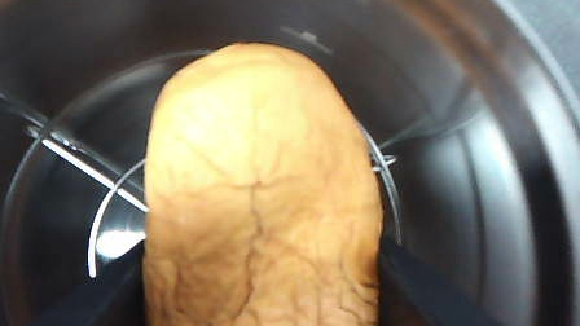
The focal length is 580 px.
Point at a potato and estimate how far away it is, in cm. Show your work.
Location: (262, 260)
Endpoints: (146, 236), (379, 236)
Apparent size = 379 − 146 = 233 px
Real size ≈ 4.2 cm
Distance from the camera = focal length × real size / apparent size = 580 × 4.2 / 233 = 10.5 cm
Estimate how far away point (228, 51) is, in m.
0.114
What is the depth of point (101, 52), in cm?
14.0
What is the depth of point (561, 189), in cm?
10.9
